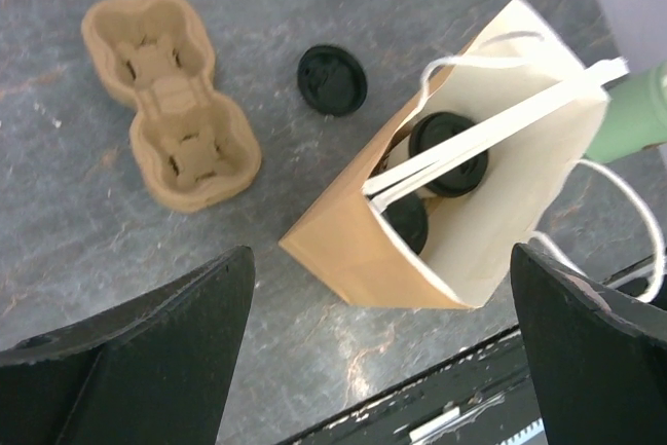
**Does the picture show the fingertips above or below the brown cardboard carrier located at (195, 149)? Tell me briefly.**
The fingertips appear below the brown cardboard carrier located at (195, 149) in the picture.

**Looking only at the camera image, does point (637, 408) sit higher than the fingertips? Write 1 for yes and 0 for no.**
0.

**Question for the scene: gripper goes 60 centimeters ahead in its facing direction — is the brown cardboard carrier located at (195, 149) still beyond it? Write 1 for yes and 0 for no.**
0

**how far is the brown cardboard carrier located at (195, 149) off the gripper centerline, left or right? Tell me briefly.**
Should be 19.2 centimeters to the left.

